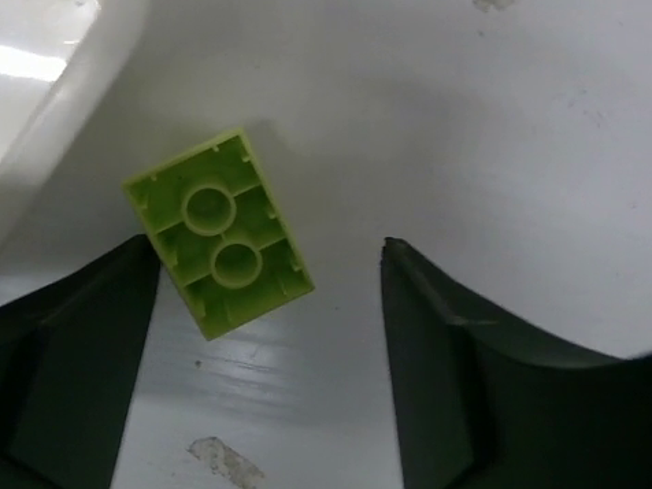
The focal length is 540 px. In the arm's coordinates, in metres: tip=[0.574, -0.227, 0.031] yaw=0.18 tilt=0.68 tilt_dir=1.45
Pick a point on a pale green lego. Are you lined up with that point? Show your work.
Pale green lego: pixel (221, 233)
Where the gripper would land if it went straight down: (260, 250)
Offset right in the image ≈ -0.012 m
Offset up in the image ≈ 0.009 m
Image right, in the arm's axes = (cos(yaw), sin(yaw)) = (cos(0.18), sin(0.18)) = (0.984, 0.179)
Image up, in the arm's axes = (-sin(yaw), cos(yaw)) = (-0.179, 0.984)
Move = offset right · image right + offset up · image up = -0.012 · (0.984, 0.179) + 0.009 · (-0.179, 0.984) = (-0.013, 0.007) m
New position = tip + move = (0.574, -0.227) + (-0.013, 0.007) = (0.561, -0.220) m
Length of the move = √((-0.013)² + 0.007²) = 0.015 m
Lined up (within 0.02 m)? 0.015 < 0.02, so yes
